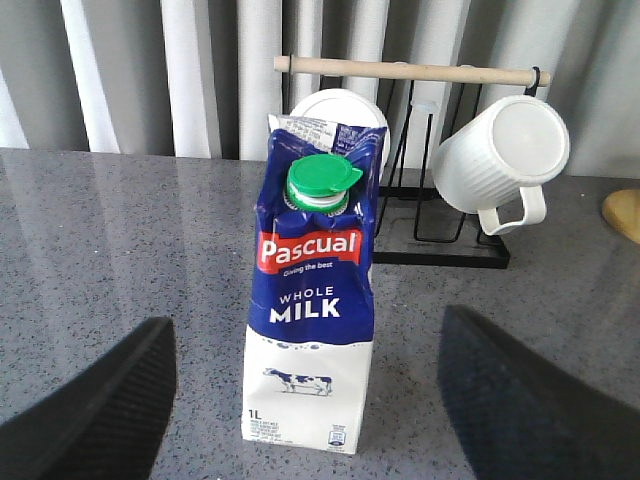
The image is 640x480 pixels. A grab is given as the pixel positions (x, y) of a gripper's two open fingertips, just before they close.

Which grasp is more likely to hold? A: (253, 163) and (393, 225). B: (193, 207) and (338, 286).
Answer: A

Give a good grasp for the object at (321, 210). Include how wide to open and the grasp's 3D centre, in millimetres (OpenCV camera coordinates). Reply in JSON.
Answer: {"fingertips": [[244, 203], [397, 214]], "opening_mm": 78, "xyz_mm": [0, -5, 249]}

